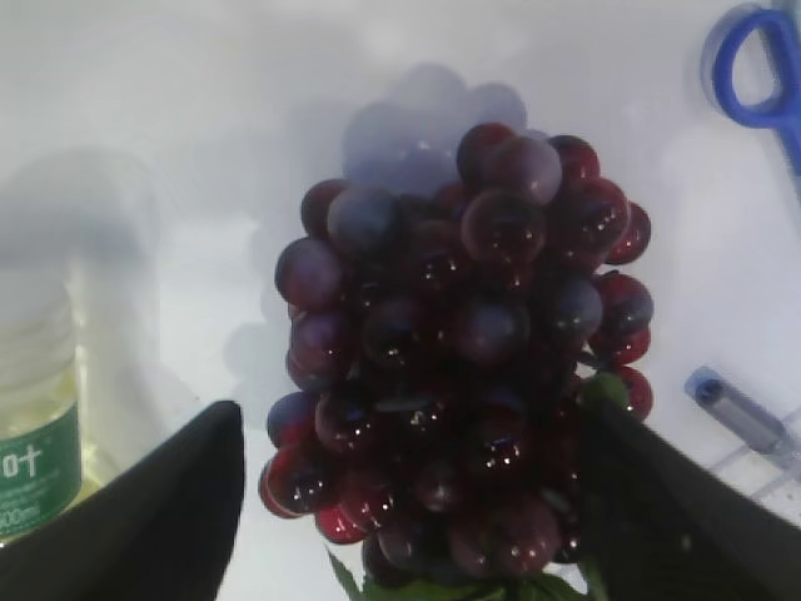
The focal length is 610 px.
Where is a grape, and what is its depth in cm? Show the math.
Pixel: (309, 274)
Opposite edges: (306, 310), (312, 240)
Span in the image = √((312 - 306)² + (310 - 240)²) = 70 px
Actual span ≈ 1.7 cm
Distance = focal length · actual span / span in the image = 610 · 1.7 / 70 = 14.8 cm
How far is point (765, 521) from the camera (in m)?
0.078
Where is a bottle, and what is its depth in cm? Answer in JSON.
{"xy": [40, 431], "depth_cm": 15.2}
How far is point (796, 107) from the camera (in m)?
0.192
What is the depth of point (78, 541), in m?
0.072
